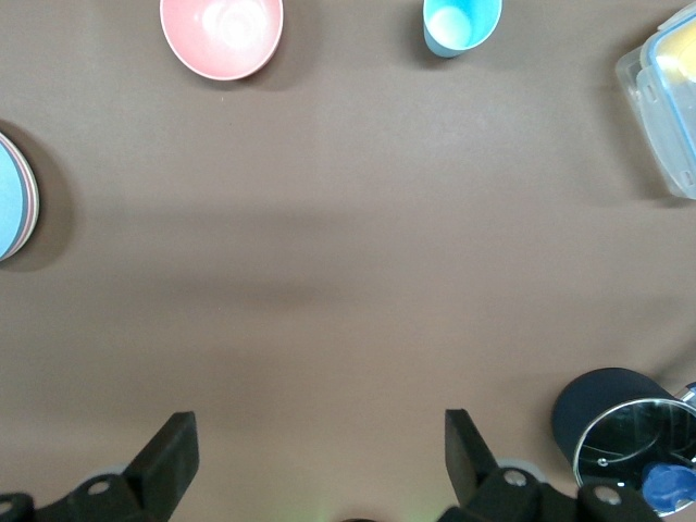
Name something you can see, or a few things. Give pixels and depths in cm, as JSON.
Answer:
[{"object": "black pot", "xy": [610, 420], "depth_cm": 55.5}, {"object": "table", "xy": [321, 420], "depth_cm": 62.0}]

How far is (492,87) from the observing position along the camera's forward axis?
0.50 meters

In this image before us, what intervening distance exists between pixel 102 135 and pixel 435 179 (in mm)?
430

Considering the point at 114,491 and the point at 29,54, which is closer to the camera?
the point at 114,491

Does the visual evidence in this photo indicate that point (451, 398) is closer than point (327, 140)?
No

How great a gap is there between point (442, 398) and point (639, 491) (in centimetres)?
26.0

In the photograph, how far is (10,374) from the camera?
618mm

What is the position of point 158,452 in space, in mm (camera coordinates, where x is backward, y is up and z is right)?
(-121, -55, -56)

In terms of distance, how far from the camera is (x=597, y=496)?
9.5 cm

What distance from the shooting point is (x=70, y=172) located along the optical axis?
21.51 inches

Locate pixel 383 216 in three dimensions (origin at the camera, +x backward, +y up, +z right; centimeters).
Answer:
(-54.7, 5.9, 4.2)

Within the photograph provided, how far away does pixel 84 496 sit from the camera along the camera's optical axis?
100 mm

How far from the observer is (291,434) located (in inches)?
24.69

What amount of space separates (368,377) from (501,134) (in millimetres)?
371

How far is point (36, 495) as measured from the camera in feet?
2.22

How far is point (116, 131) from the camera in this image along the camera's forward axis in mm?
535

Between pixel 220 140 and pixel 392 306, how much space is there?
1.022 feet

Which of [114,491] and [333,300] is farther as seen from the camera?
[333,300]
